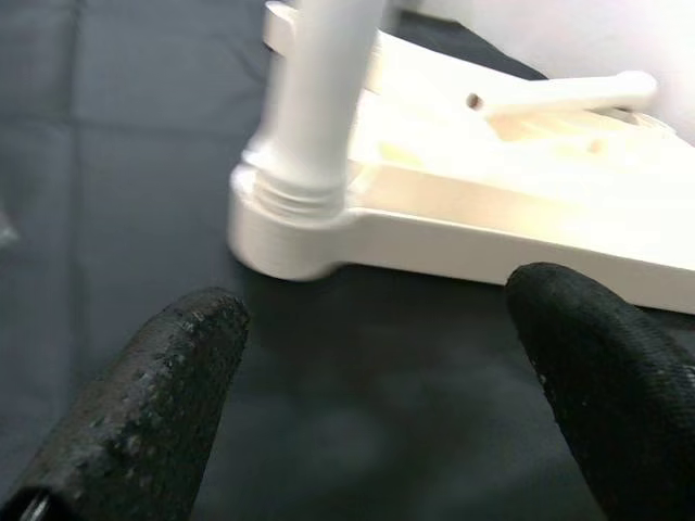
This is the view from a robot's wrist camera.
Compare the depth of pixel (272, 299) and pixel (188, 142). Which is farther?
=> Pixel (188, 142)
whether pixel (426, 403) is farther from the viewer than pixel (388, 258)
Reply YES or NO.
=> NO
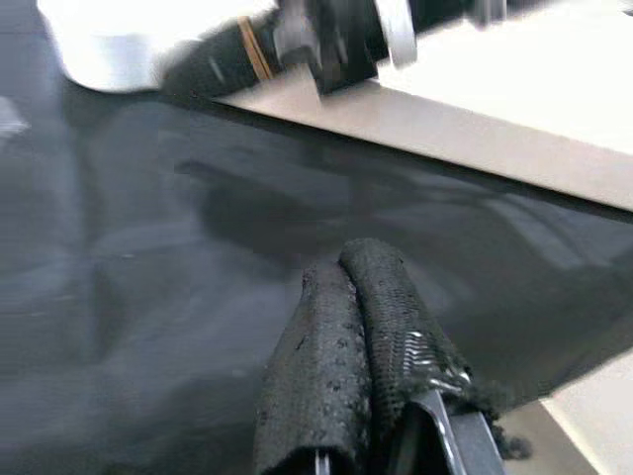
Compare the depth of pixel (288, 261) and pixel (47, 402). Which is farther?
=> Pixel (288, 261)
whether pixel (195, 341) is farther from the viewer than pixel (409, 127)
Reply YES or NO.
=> NO
